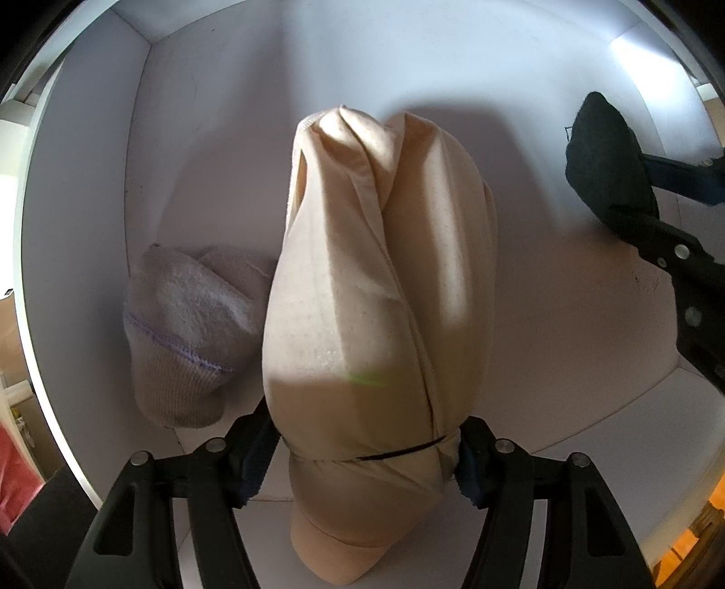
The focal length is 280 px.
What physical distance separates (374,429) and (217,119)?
0.227m

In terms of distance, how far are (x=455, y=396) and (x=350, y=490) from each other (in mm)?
46

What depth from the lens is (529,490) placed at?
2.05 inches

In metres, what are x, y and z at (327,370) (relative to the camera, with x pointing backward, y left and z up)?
(-0.076, 0.009, -0.016)

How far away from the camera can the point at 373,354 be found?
0.073 m

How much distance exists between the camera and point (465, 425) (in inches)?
3.55

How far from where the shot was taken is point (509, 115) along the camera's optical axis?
15.1 cm

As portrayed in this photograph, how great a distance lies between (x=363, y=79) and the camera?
15.1cm

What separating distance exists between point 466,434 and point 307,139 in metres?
0.112

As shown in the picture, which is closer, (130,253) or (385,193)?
(385,193)

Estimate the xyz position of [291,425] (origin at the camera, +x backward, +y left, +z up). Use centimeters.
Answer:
(-8.4, 2.2, -3.7)

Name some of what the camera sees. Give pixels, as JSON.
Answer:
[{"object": "white box", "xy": [91, 190]}, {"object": "grey hat", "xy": [181, 335]}]

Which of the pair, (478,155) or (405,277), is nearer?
(405,277)

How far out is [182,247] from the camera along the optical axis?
168mm

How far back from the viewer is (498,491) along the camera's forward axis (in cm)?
5.7

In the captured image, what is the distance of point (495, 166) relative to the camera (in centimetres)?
15.9

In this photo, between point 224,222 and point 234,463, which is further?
point 224,222

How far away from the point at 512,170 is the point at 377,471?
201mm
